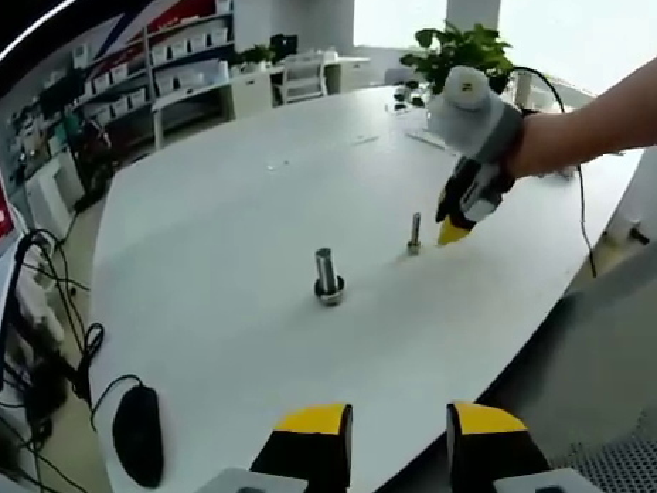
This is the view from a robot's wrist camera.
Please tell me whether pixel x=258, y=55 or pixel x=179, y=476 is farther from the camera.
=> pixel x=258, y=55
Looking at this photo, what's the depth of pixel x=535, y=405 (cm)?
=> 21.3
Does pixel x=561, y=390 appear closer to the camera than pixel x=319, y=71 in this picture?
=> Yes.
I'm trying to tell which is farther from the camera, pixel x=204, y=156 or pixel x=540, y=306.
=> pixel x=204, y=156
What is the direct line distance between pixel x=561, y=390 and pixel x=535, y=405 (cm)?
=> 3.1
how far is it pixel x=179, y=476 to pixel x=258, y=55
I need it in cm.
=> 371.1
